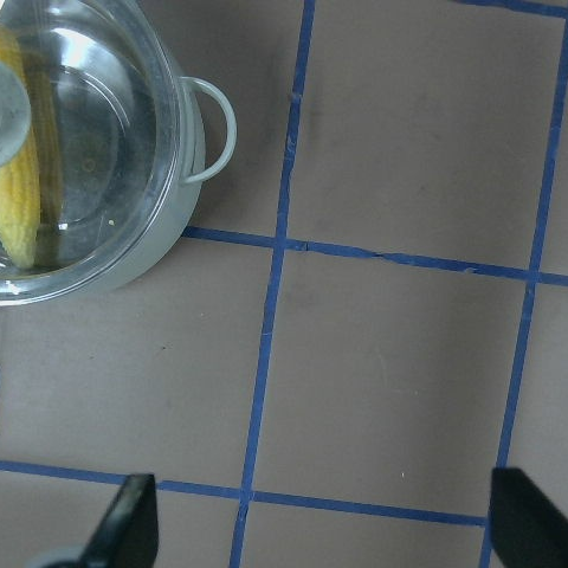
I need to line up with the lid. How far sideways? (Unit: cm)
19.6 centimeters left

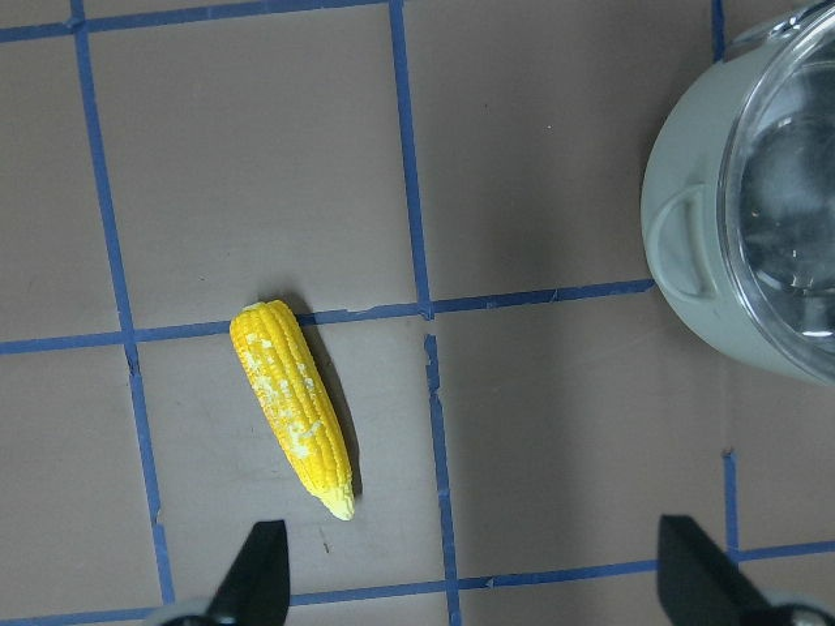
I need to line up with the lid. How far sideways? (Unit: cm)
24.0 centimeters right

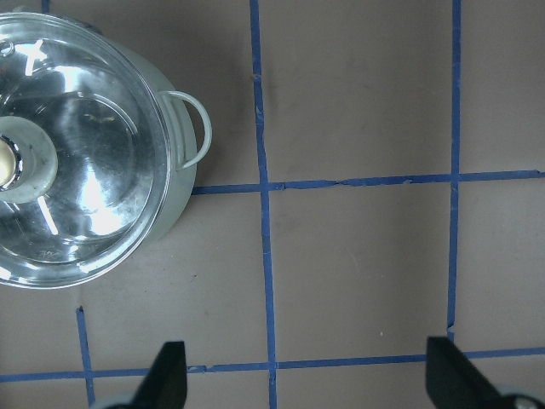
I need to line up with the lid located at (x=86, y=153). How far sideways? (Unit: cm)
22.0 centimeters left

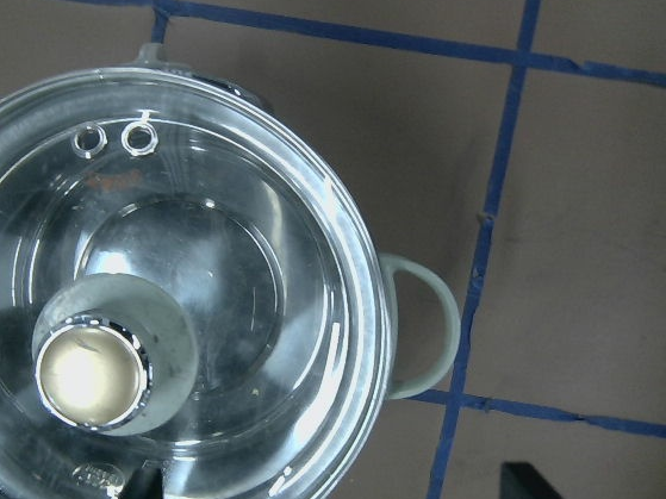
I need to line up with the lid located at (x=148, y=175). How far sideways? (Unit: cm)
9.3 centimeters left

